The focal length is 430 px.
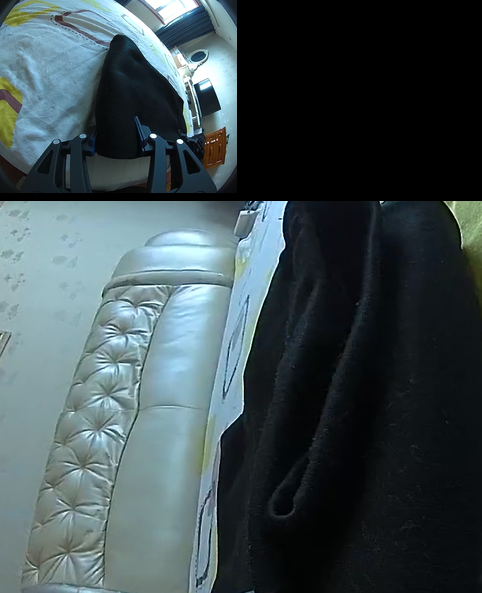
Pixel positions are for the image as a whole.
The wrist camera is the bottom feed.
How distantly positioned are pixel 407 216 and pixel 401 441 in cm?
8.6

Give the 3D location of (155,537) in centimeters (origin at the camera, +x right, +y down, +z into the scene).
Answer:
(-24.0, 35.4, 109.4)

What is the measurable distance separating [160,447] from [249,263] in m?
0.653

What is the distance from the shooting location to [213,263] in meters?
1.760

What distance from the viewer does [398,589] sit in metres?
0.070

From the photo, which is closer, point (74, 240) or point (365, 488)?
point (365, 488)

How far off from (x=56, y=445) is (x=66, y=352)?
0.596 metres

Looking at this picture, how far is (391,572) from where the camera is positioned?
7.1 cm

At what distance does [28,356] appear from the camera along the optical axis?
5.751 feet

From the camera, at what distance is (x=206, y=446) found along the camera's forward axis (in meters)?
1.227

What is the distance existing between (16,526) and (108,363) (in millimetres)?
660

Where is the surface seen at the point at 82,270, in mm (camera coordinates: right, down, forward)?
(-856, -652, 2098)

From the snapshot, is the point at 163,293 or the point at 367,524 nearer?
the point at 367,524

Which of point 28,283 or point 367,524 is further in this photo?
point 28,283

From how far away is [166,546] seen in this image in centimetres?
107.8

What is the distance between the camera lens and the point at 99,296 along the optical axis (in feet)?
6.578

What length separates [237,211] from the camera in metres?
2.553

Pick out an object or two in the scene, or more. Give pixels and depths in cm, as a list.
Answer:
- padded cream headboard (118, 426): 133.3 cm
- pants (365, 412): 9.0 cm
